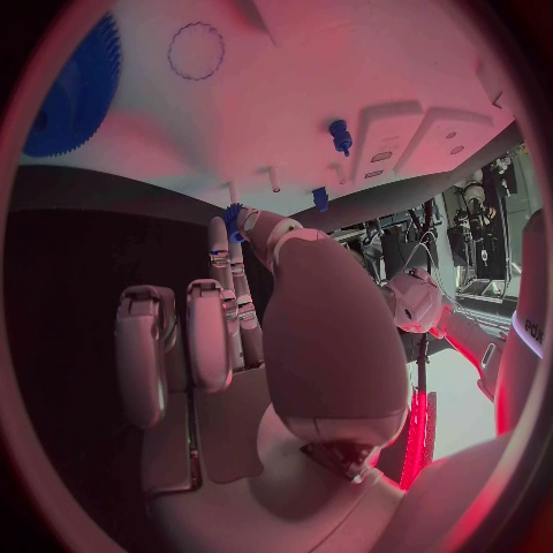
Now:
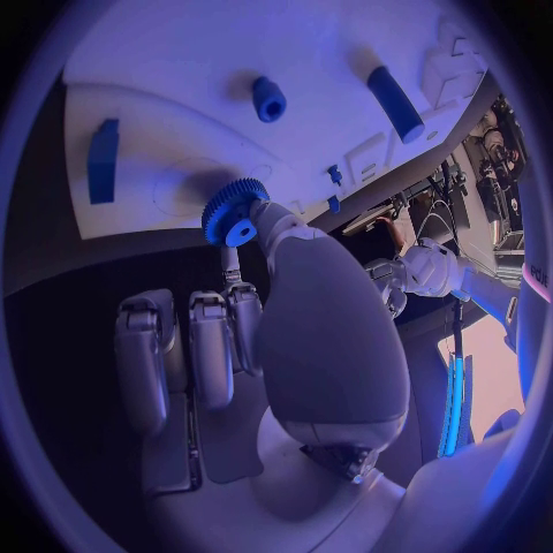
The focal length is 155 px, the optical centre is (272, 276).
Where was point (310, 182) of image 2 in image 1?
[299, 140]
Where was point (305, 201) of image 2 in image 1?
[284, 178]
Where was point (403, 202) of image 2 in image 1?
[378, 230]
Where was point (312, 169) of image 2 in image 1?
[309, 108]
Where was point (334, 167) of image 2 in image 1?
[343, 125]
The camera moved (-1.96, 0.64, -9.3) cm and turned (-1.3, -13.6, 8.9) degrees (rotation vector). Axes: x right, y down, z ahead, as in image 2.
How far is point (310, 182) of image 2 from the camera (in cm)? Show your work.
Same point in image 1: (299, 140)
Lens distortion: too large to triangulate
Depth ≈ 19.1 cm
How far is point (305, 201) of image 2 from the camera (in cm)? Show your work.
Same point in image 1: (284, 178)
Lens distortion: too large to triangulate
Depth ≈ 24.2 cm
